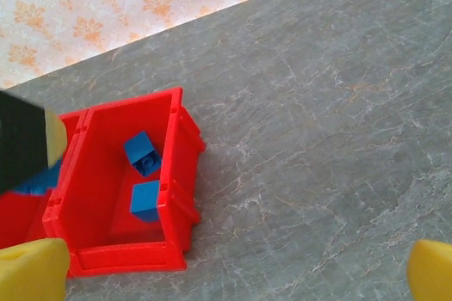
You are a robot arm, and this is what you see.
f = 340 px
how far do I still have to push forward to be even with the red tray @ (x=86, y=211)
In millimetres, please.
roughly 208 mm

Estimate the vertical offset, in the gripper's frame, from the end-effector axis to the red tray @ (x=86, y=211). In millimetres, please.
down: 157 mm

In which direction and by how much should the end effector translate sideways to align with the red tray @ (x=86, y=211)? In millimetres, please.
left: 159 mm

